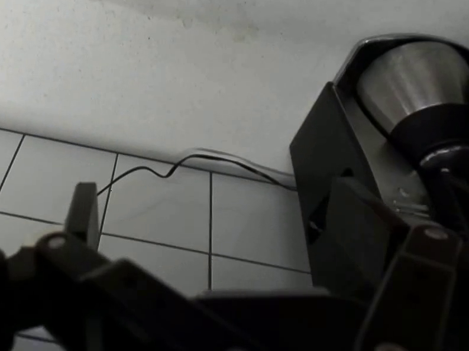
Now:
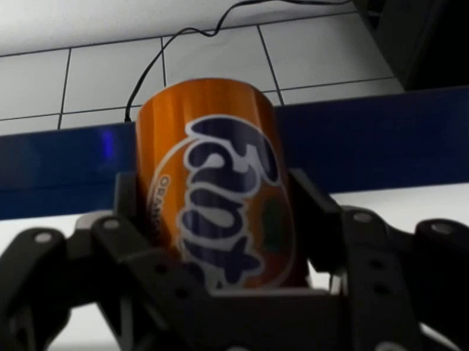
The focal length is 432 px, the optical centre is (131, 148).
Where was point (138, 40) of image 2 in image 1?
[93, 149]
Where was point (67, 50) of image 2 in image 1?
[20, 136]
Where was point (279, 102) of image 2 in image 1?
[207, 271]
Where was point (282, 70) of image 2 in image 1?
[219, 232]
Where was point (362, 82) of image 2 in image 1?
[282, 270]
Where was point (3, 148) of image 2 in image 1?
out of view
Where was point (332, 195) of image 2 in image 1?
out of view
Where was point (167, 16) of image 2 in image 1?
[128, 138]
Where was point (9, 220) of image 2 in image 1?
out of view
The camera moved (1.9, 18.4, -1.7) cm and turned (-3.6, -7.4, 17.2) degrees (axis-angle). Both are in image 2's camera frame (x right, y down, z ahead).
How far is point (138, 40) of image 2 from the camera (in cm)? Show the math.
In image 1: (93, 149)
Lens distortion: small
Corrected for the turn = (93, 149) rotated by (3.6, 7.4, -17.2) degrees = (146, 125)
Shift in y = 125 − 40 = 85 px
Pixels from centre = 125 − 148 = -23 px
Depth = (focal length × move down − pixels from centre × move ahead) ÷ shift = (432 × 18.4 − (-23) × (-1.7)) ÷ 85 = (7948.8 − 39.1) ÷ 85 = 7909.7 ÷ 85 = 93.1 cm
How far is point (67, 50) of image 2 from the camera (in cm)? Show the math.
In image 1: (20, 136)
Lens distortion: small
Corrected for the turn = (20, 136) rotated by (3.6, 7.4, -17.2) degrees = (74, 134)
Shift in y = 134 − 50 = 84 px
Pixels from centre = 134 − 148 = -14 px
Depth = (focal length × move down − pixels from centre × move ahead) ÷ shift = (432 × 18.4 − (-14) × (-1.7)) ÷ 84 = (7948.8 − 23.8) ÷ 84 = 7925 ÷ 84 = 94.3 cm
